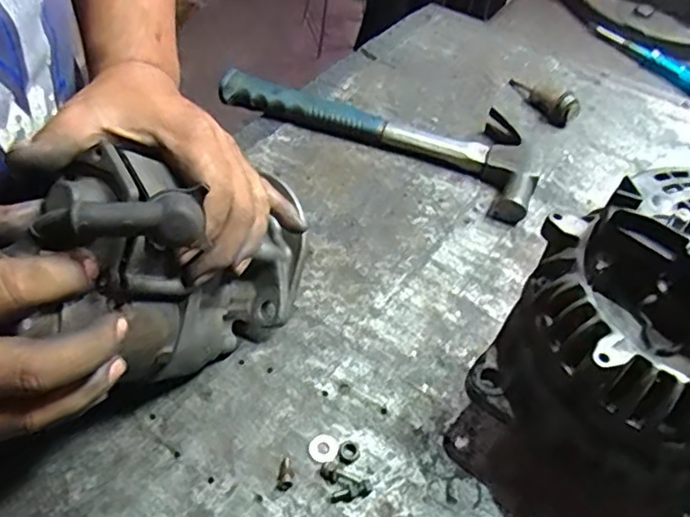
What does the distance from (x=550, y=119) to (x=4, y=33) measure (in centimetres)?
54.4

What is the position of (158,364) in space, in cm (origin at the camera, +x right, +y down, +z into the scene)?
(-11.1, 6.3, 36.0)

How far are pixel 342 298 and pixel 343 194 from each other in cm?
12.4

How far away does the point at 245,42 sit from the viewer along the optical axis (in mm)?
2446

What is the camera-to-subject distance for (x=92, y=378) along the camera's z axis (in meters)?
0.301

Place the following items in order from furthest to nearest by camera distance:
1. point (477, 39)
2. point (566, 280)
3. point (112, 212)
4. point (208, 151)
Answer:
point (477, 39), point (208, 151), point (566, 280), point (112, 212)

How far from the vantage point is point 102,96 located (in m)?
0.354

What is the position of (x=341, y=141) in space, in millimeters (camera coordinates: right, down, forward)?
(-4, -119, 614)

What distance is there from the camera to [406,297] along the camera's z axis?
492mm

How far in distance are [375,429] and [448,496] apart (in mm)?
63

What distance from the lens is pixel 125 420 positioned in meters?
0.403

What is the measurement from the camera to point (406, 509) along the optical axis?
380mm

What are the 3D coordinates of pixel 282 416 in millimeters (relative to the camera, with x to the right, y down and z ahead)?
(-43, 108, 414)

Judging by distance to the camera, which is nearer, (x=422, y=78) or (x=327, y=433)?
(x=327, y=433)

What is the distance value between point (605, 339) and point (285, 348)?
235mm

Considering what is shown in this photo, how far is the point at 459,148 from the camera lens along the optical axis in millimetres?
596

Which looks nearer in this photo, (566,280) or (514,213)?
(566,280)

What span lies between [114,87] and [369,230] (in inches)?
9.86

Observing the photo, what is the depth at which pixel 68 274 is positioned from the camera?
281 millimetres

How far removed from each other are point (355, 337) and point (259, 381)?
3.16 inches

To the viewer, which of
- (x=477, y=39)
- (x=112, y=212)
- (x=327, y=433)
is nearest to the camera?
(x=112, y=212)

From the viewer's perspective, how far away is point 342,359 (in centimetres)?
44.9

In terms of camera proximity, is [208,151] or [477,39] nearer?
[208,151]
